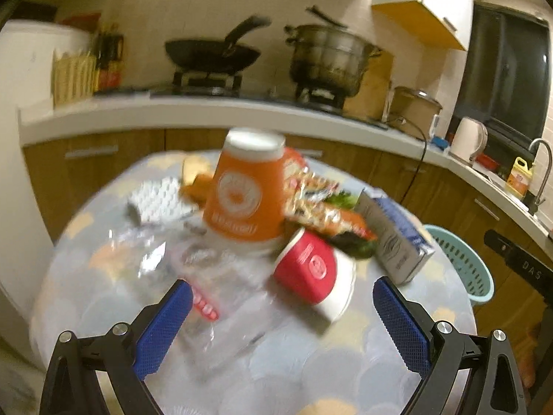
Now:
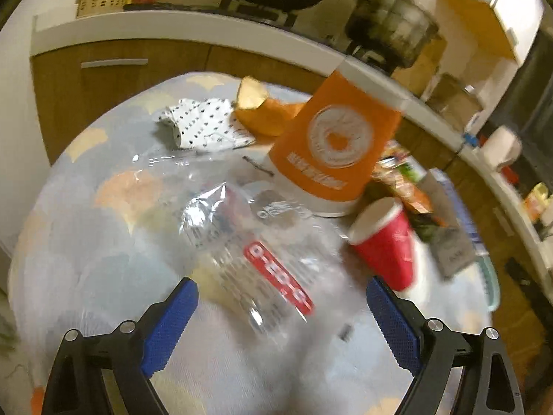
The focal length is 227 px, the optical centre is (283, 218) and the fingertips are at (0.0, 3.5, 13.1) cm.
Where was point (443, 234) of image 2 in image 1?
[385, 245]
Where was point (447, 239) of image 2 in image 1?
[390, 248]
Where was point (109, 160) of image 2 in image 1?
[96, 237]
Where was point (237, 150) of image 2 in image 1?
[184, 218]
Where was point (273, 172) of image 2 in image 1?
[205, 230]
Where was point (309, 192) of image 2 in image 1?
[233, 239]
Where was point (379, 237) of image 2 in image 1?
[284, 262]
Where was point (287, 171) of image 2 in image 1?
[215, 227]
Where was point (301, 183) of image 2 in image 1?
[227, 234]
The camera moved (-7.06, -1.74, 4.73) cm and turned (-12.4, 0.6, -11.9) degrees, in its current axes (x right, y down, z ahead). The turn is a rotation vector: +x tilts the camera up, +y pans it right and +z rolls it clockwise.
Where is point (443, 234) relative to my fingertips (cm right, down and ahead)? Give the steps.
In image 1: (385, 245)
Lens distortion: too large to triangulate
Depth by eye: about 22.3 cm
Right of the camera: about 19.2 cm
Down from the camera: about 1.9 cm
Offset = (right, down, depth) - fingertips = (19.2, 1.9, 22.3) - (0.0, 3.5, 13.1) = (19.2, -1.6, 9.2) cm
Between the fingers? no
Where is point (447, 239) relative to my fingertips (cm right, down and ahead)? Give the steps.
In image 1: (390, 248)
Lens distortion: too large to triangulate
Depth by eye: about 21.7 cm
Right of the camera: about 19.5 cm
Down from the camera: about 2.4 cm
Offset = (right, down, depth) - fingertips = (19.5, 2.4, 21.7) - (0.0, 3.5, 13.1) = (19.5, -1.1, 8.6) cm
Between the fingers? no
